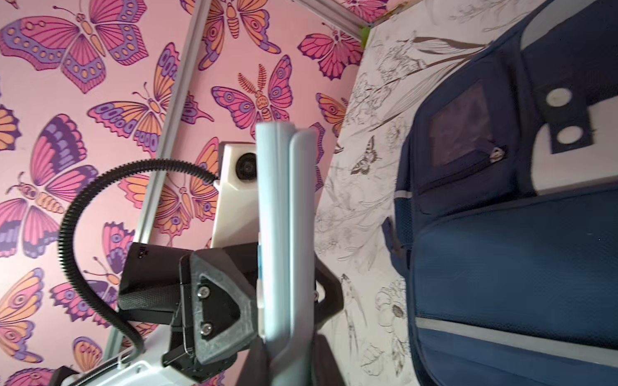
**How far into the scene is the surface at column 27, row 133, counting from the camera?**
about 20.0 inches

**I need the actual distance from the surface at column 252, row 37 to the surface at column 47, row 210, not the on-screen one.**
about 22.5 inches

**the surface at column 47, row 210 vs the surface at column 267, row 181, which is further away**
the surface at column 47, row 210

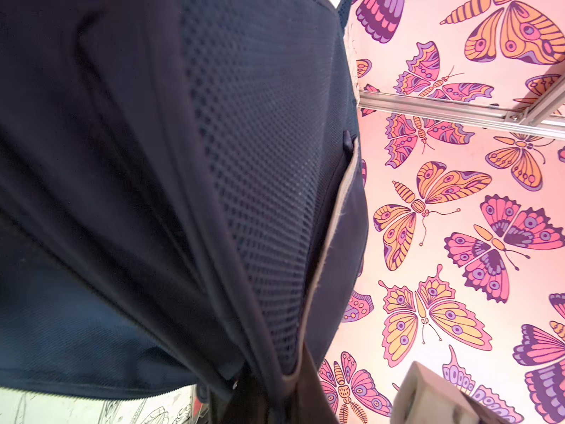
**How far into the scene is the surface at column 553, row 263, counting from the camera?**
about 20.6 inches

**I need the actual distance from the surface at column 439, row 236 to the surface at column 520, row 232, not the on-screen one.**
about 6.3 inches

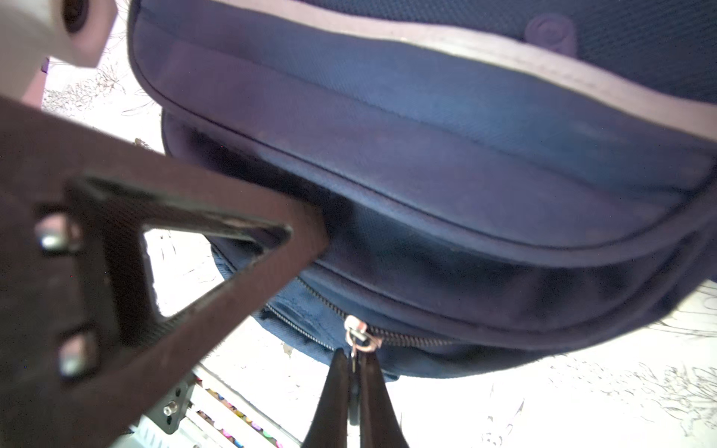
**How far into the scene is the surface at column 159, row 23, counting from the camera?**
about 4.5 inches

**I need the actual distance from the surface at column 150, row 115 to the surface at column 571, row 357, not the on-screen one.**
about 17.2 inches

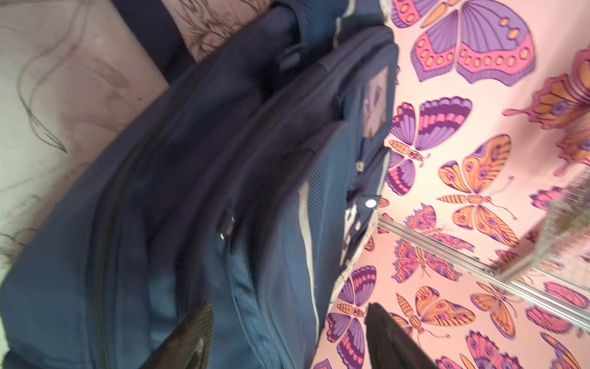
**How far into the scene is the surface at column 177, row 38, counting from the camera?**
about 5.7 inches

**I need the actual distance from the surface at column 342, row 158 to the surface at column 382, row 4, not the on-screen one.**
about 11.5 inches

